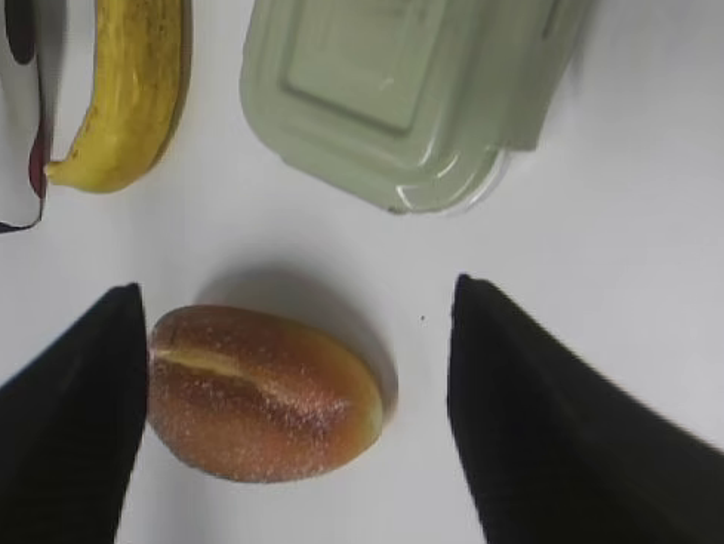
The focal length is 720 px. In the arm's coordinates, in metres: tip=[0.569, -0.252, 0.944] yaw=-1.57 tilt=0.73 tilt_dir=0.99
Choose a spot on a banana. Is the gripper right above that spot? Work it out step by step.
Banana: at (136, 18)
Going straight down, the gripper lands at: (568, 234)
Error right in the picture ≈ -0.186 m
Error up in the picture ≈ 0.089 m
Picture right, in the arm's axes = (cos(yaw), sin(yaw)) = (cos(-1.57), sin(-1.57)) = (0.001, -1.000)
Picture up, in the arm's axes = (-sin(yaw), cos(yaw)) = (1.000, 0.001)
Move = error right × picture right + error up × picture up = -0.186 × (0.001, -1.000) + 0.089 × (1.000, 0.001) = (0.089, 0.186) m
Goal = tip + move = (0.569, -0.252) + (0.089, 0.186) = (0.658, -0.066) m
Distance to move = √(0.089² + 0.186²) = 0.206 m
Lined up (within 0.02 m)? 0.206 ≥ 0.02, so no
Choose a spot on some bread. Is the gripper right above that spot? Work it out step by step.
Bread: at (264, 393)
Going straight down, the gripper lands at: (568, 234)
Error right in the picture ≈ -0.099 m
Error up in the picture ≈ -0.064 m
Picture right, in the arm's axes = (cos(yaw), sin(yaw)) = (cos(-1.57), sin(-1.57)) = (0.001, -1.000)
Picture up, in the arm's axes = (-sin(yaw), cos(yaw)) = (1.000, 0.001)
Move = error right × picture right + error up × picture up = -0.099 × (0.001, -1.000) + (-0.064) × (1.000, 0.001) = (-0.064, 0.099) m
Goal = tip + move = (0.569, -0.252) + (-0.064, 0.099) = (0.505, -0.153) m
Distance to move = √((-0.064)² + 0.099²) = 0.118 m
Lined up (within 0.02 m)? 0.118 ≥ 0.02, so no
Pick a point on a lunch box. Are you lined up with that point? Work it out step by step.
Lunch box: at (418, 18)
Going straight down, the gripper lands at: (568, 234)
Error right in the picture ≈ -0.028 m
Error up in the picture ≈ 0.068 m
Picture right, in the arm's axes = (cos(yaw), sin(yaw)) = (cos(-1.57), sin(-1.57)) = (0.001, -1.000)
Picture up, in the arm's axes = (-sin(yaw), cos(yaw)) = (1.000, 0.001)
Move = error right × picture right + error up × picture up = -0.028 × (0.001, -1.000) + 0.068 × (1.000, 0.001) = (0.068, 0.028) m
Goal = tip + move = (0.569, -0.252) + (0.068, 0.028) = (0.637, -0.224) m
Distance to move = √(0.068² + 0.028²) = 0.074 m
Lined up (within 0.02 m)? 0.074 ≥ 0.02, so no
